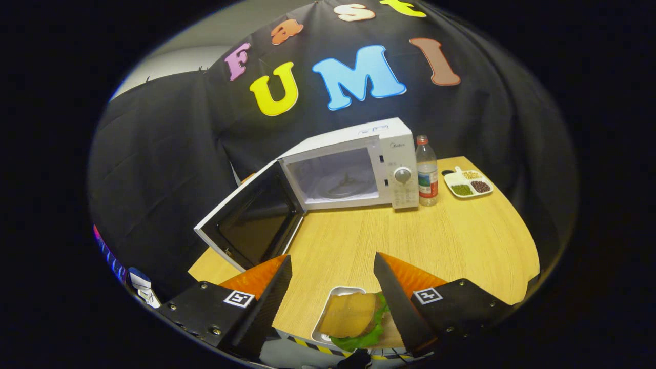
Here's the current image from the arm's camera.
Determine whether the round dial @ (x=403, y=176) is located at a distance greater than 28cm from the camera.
yes
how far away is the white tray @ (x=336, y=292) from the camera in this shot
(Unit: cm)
From where the picture was taken, the white tray @ (x=336, y=292) is about 28.4cm away.
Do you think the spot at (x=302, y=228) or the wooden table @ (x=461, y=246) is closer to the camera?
Of the wooden table @ (x=461, y=246) and the spot at (x=302, y=228), the one nearer the lens is the wooden table @ (x=461, y=246).
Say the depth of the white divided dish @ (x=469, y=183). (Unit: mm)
The range from the camera to the white divided dish @ (x=469, y=183) is 415mm.
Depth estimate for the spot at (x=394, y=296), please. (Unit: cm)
In camera coordinates, the spot at (x=394, y=296) has a depth of 8.0cm.
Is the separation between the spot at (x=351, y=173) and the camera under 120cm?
yes
